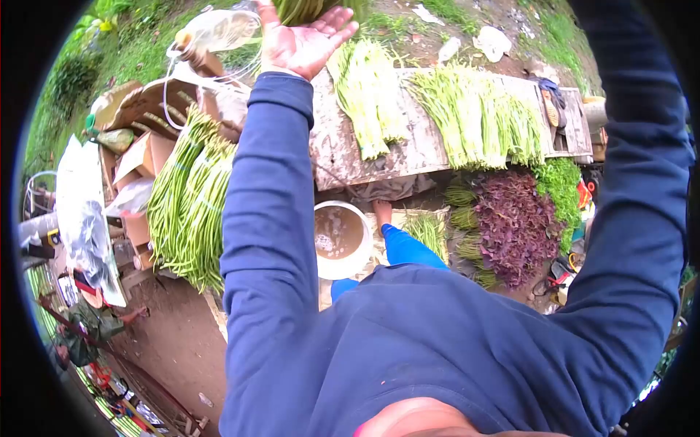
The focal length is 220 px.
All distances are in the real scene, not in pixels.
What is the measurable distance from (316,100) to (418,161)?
474 mm

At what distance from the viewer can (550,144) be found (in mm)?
949

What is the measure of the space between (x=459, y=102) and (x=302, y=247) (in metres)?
0.85

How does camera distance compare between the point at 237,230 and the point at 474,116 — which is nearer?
the point at 237,230

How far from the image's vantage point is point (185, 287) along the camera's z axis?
3.742 ft

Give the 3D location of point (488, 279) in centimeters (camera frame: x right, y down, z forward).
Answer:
(89.5, 45.4, 136.9)

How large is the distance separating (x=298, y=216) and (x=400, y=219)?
1.09m

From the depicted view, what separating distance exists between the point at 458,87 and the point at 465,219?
0.76 metres

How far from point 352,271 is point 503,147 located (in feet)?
3.09

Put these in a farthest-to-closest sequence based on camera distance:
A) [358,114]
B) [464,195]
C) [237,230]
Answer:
[464,195] → [358,114] → [237,230]

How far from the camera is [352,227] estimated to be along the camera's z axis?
43.33 inches

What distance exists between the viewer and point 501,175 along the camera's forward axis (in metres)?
1.01

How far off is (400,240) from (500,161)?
0.59 metres

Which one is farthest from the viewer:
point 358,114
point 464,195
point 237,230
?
point 464,195

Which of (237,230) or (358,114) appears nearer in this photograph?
(237,230)

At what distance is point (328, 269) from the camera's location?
1.09m

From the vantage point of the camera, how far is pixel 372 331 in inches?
7.94

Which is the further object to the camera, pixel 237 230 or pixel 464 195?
pixel 464 195

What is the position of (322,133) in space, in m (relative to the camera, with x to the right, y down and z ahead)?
(-0.139, -0.285, 0.730)

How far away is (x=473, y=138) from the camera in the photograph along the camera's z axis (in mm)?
796

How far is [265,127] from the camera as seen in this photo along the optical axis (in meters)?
0.21

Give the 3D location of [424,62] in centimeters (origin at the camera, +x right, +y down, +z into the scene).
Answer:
(40.0, -99.1, 116.0)

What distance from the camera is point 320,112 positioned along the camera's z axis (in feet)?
2.38
